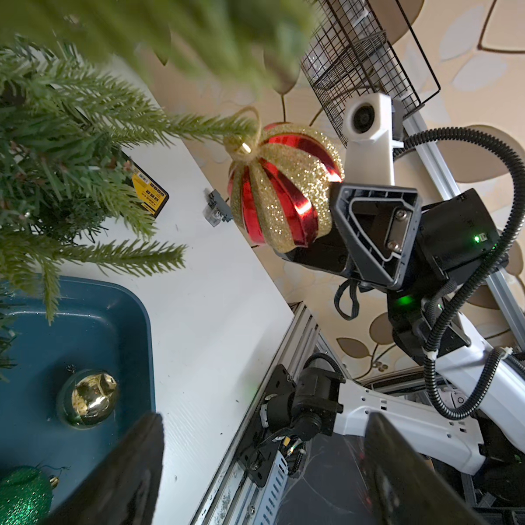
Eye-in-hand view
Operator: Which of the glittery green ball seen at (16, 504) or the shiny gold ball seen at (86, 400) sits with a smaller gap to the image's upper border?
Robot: the shiny gold ball
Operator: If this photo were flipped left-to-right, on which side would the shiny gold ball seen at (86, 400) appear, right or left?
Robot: right
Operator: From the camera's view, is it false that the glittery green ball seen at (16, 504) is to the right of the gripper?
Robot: yes
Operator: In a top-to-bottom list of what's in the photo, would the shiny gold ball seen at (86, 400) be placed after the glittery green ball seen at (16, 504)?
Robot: no
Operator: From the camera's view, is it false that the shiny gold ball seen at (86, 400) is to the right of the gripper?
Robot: yes
